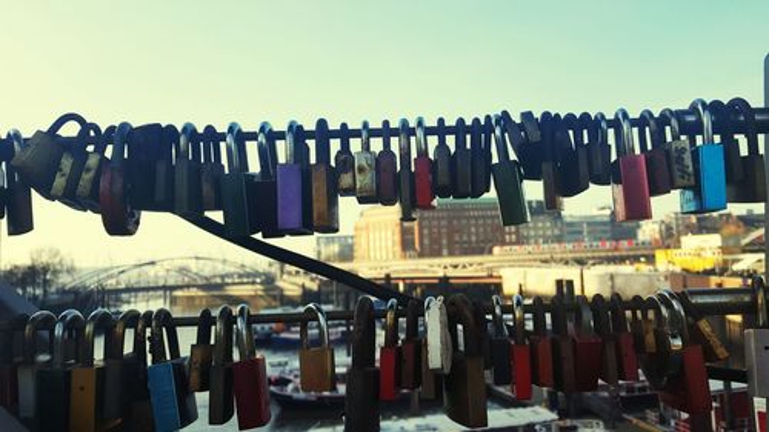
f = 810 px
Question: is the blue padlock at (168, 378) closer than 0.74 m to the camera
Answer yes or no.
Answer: Yes

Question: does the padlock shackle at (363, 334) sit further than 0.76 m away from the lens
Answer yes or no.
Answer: No

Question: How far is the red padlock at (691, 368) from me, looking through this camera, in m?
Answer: That's 0.506 m.

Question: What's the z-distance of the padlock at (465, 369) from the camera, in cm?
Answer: It's roughly 48.8 cm from the lens.

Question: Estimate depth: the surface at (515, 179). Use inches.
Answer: Depth: 20.4 in.

